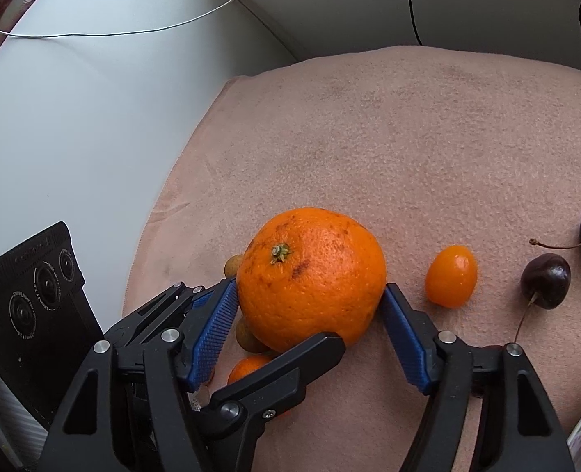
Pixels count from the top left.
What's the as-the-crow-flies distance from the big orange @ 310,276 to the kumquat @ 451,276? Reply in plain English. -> About 60mm, straight-line.
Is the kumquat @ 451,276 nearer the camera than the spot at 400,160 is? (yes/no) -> yes
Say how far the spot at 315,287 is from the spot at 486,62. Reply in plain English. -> Roughly 196mm in a straight line.
